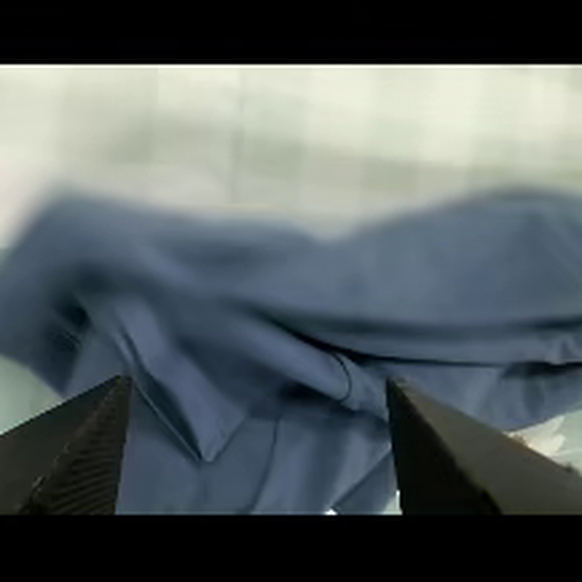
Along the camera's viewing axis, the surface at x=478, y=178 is 38.8 cm out.
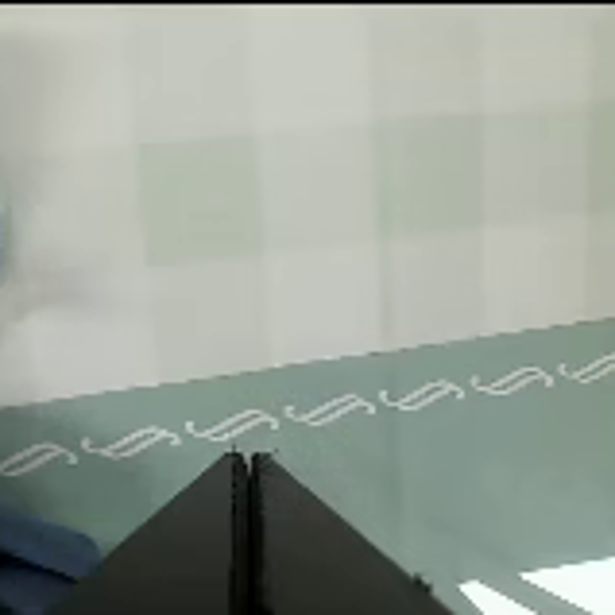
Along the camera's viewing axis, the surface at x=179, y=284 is 30.6 cm out.
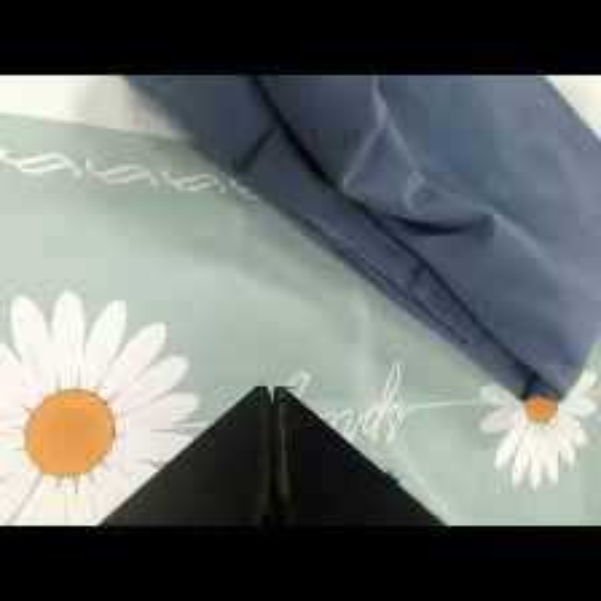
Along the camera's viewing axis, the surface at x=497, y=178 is 40.6 cm out.
